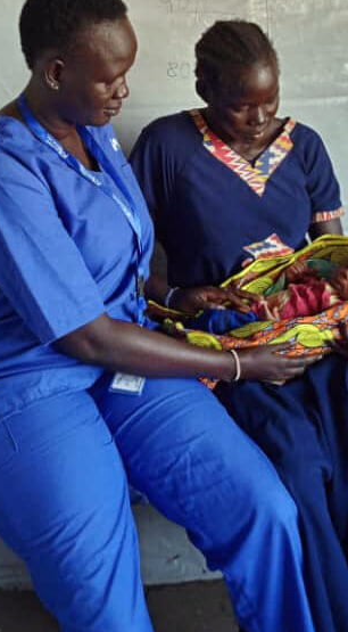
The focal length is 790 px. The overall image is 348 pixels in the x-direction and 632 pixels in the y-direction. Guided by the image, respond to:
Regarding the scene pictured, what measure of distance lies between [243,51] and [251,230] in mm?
431

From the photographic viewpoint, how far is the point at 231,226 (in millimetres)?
1944

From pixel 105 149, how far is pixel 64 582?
0.88 m

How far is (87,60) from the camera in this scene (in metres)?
1.46

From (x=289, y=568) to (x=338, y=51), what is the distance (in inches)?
59.6

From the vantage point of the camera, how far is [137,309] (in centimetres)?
173

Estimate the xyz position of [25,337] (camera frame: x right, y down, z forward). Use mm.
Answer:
(-284, 41, 1524)

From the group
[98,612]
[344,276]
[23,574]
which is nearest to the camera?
[98,612]

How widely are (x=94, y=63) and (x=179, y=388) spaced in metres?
0.66

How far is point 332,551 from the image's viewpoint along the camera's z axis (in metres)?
1.51

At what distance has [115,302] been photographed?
165 cm

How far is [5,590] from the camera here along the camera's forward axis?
86.6 inches

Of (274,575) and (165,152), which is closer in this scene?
(274,575)

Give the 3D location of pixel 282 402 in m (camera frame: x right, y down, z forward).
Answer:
(0.23, 0.18, 1.68)

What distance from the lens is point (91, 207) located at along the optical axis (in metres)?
1.57

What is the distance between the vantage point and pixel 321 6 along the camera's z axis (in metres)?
2.26

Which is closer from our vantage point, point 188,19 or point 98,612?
point 98,612

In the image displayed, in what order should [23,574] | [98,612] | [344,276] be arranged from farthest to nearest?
[23,574] > [344,276] > [98,612]

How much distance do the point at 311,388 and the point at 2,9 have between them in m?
1.34

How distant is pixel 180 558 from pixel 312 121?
1312mm

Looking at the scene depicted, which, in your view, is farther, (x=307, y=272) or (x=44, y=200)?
(x=307, y=272)

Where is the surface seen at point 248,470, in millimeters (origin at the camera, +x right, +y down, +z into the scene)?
(138, 285, 1482)

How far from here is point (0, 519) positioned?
146cm
